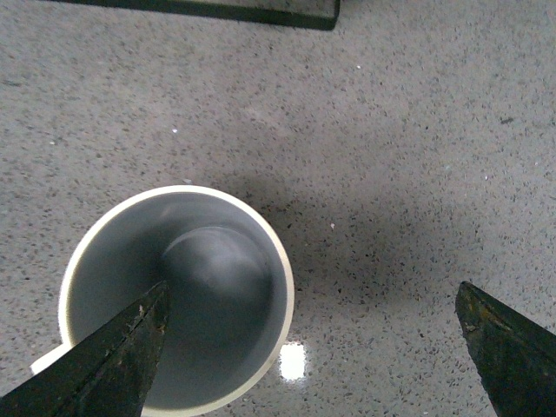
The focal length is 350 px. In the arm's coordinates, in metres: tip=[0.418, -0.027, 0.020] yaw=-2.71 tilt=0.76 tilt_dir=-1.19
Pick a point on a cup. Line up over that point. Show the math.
Cup: at (192, 236)
Where the gripper would land: (295, 291)
Gap right in the picture ~ -0.056 m
Gap up in the picture ~ 0.034 m
Picture right, in the arm's axes = (cos(yaw), sin(yaw)) = (cos(-2.71), sin(-2.71)) = (-0.908, -0.418)
Picture up, in the arm's axes = (-sin(yaw), cos(yaw)) = (0.418, -0.908)
Move = gap right * picture right + gap up * picture up = -0.056 * (-0.908, -0.418) + 0.034 * (0.418, -0.908) = (0.065, -0.007) m
New position = tip + move = (0.418, -0.027) + (0.065, -0.007) = (0.483, -0.034) m
Distance to move = sqrt(0.065**2 + (-0.007)**2) = 0.065 m
Lined up before the move (within 0.02 m)? 0.065 >= 0.02, so no
